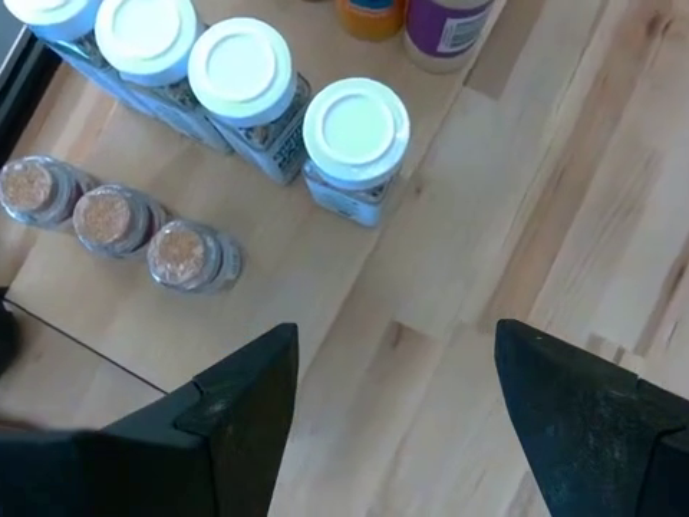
Input: in the cam frame, jaws up or down toward the lid @ (355, 124)
Output: up
Input: How far is the toppled jar @ (195, 253) displaced sideways from the gripper fingers? (Unit: mm) Number only. Positive means right.
Output: -91
Input: Please report the left/right offset of the lid @ (355, 124) from the gripper. (Unit: mm) Number only. Use signs: + is right.
Output: -9
Input: Report the distance the lid @ (355, 124) lies ahead of the fingertips along the gripper's heading. (Unit: mm) Number only.
Output: 104
